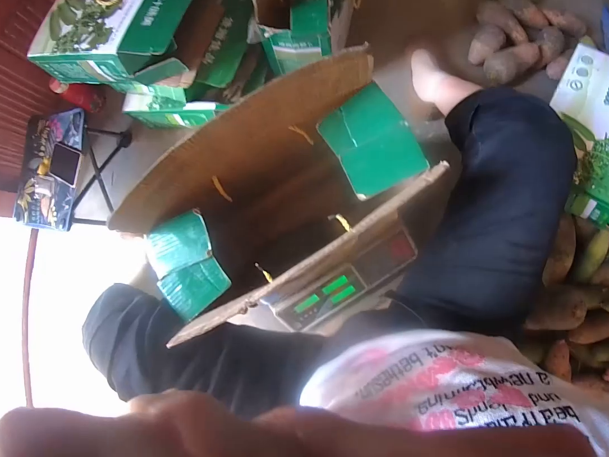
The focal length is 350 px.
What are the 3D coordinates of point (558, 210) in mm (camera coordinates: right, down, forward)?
(312, -23, 344)

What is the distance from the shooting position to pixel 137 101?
700mm

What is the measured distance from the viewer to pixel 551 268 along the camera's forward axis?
2.061 ft

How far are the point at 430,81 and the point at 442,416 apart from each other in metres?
0.614

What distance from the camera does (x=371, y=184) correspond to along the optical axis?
39.3cm

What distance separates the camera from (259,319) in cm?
78.3

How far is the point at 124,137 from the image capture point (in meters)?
0.826

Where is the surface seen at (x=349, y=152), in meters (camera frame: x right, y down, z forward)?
(0.051, -0.089, 0.399)

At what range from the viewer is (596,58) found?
45.7cm

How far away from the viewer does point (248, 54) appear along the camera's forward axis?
0.619 meters

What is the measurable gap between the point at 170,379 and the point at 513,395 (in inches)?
14.15

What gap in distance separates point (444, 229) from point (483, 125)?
0.506ft

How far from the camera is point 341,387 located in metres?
0.306

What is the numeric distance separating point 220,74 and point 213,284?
37.9 cm

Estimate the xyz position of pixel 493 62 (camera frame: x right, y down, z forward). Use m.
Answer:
(0.415, -0.399, 0.652)

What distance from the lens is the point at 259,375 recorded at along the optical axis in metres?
0.431
